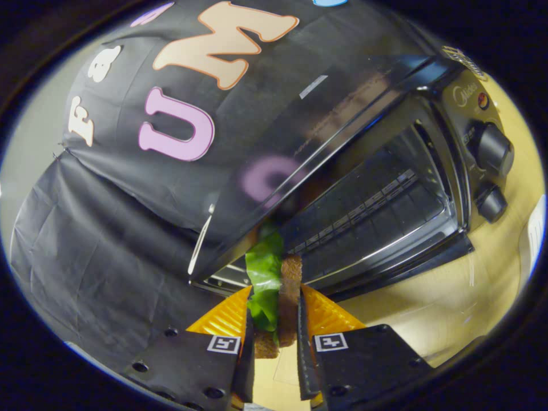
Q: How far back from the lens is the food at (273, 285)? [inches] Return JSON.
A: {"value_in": 4.4}
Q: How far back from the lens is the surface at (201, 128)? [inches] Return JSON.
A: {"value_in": 21.2}
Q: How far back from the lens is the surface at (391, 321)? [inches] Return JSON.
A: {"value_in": 5.8}
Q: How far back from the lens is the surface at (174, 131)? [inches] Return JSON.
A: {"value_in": 21.4}
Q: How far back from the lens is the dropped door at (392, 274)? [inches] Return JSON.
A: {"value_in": 6.9}
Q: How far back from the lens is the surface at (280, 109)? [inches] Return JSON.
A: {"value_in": 19.0}
